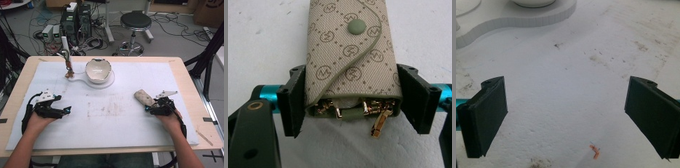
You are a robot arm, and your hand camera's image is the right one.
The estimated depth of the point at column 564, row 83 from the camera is 0.175m.
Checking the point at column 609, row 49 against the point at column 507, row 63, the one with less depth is the point at column 507, row 63.
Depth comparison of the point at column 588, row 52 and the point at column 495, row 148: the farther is the point at column 588, row 52.
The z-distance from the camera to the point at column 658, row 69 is 0.204m.
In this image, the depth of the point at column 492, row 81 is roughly 0.093m.
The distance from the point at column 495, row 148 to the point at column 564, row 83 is 0.092m.
